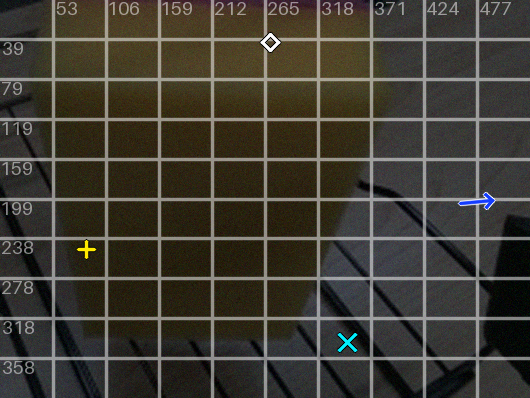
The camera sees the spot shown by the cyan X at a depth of 234 mm.
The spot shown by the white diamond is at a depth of 111 mm.
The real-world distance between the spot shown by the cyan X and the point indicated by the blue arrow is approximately 114 mm.
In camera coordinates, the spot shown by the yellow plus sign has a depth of 138 mm.
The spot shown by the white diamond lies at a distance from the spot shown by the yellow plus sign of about 69 mm.
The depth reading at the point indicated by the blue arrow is 296 mm.
